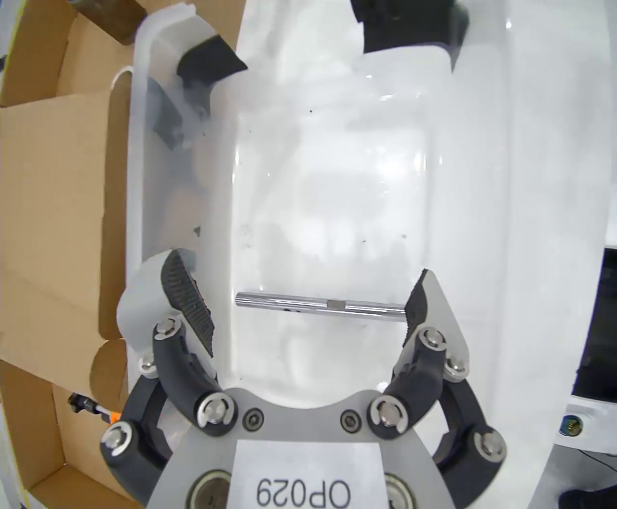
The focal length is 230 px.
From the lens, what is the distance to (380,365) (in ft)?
0.624

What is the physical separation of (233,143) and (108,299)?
166 mm

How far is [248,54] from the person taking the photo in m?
0.212

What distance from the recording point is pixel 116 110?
5.14 inches

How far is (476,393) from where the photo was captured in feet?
0.563

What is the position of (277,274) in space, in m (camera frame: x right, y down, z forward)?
(-0.018, 0.014, 0.212)

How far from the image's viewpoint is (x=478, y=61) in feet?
0.535

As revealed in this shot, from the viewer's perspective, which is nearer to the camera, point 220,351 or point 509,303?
point 509,303

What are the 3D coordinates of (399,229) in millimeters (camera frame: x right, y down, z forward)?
(82, -24, 184)

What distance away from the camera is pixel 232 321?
226 millimetres

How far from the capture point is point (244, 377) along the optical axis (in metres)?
0.224

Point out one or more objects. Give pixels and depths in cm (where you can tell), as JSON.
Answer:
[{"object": "rod", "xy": [320, 307], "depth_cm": 20.2}, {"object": "clear tray", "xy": [139, 192]}]

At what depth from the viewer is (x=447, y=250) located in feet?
0.575

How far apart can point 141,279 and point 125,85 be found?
0.130 m

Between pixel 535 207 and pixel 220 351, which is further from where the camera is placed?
pixel 220 351

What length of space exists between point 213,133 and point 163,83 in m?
0.054

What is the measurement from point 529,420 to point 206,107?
362 millimetres
